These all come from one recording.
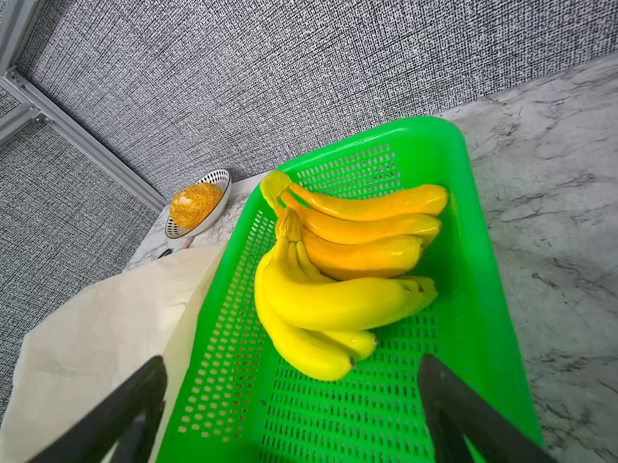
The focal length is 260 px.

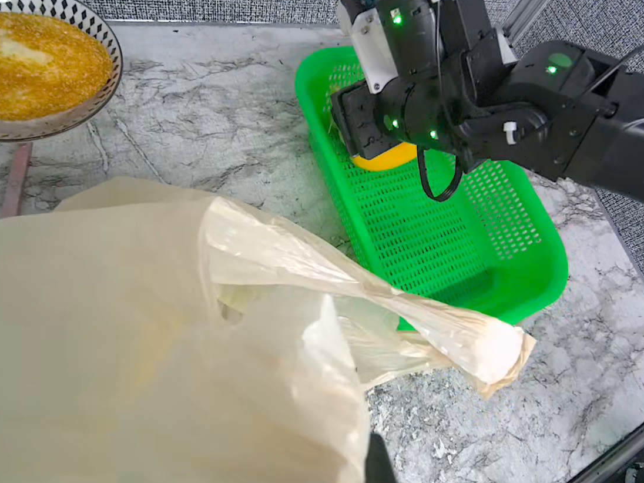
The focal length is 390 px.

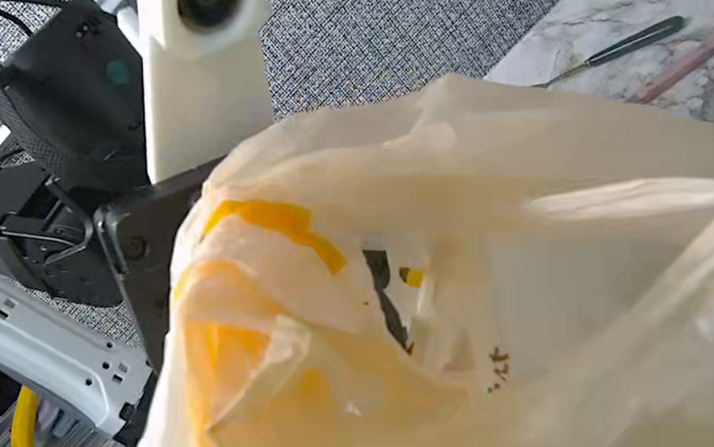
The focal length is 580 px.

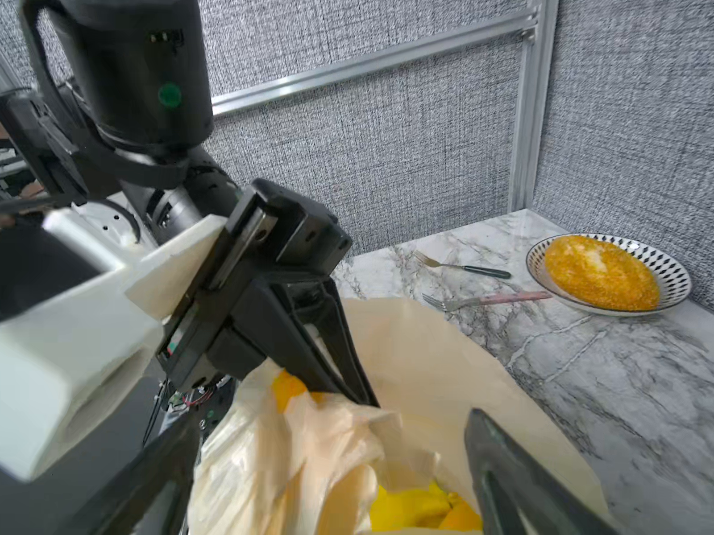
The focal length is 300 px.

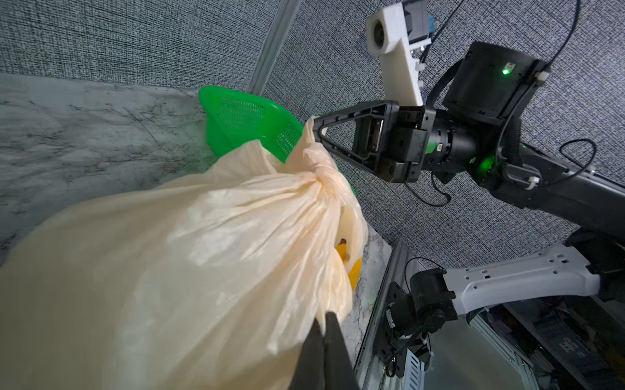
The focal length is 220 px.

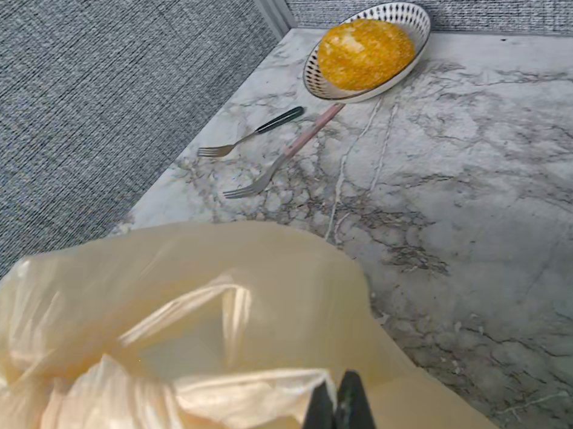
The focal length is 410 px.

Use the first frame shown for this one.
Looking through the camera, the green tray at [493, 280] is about 17.0 cm away.
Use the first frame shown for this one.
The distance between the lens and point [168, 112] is 57.2 cm.
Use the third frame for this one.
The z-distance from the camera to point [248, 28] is 17.2 cm.
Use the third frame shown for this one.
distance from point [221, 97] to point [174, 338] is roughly 8.8 cm
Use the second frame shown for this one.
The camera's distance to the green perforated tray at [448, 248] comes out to 54.2 cm.
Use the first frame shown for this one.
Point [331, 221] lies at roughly 32.8 cm from the camera.
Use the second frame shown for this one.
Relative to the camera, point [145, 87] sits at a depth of 50.6 cm.
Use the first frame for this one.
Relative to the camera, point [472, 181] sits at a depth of 21.9 cm.
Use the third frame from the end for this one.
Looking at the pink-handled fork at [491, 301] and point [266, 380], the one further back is the pink-handled fork at [491, 301].
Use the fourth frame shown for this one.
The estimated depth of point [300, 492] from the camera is 9.6 cm.
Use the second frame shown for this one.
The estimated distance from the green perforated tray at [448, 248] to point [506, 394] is 18.9 cm.
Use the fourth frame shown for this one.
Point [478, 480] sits 9.1 cm from the camera.
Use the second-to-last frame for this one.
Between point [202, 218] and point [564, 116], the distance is 73.7 cm.
